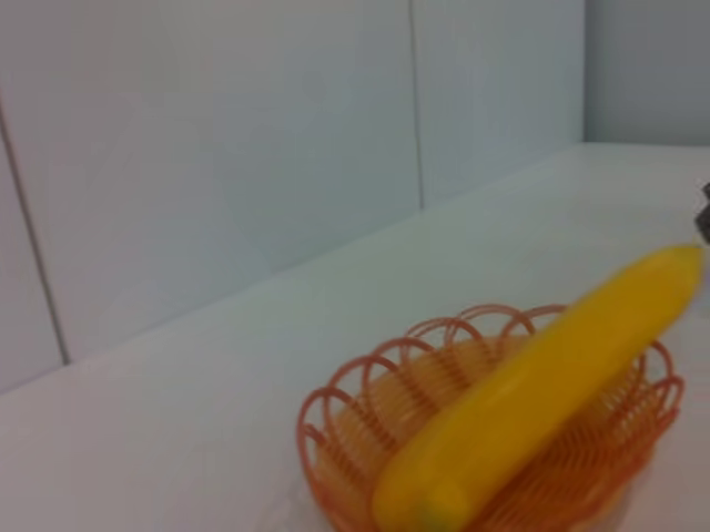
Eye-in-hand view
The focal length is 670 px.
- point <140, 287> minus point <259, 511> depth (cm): 18.3
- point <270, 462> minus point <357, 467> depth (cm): 4.7
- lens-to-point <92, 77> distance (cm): 42.9
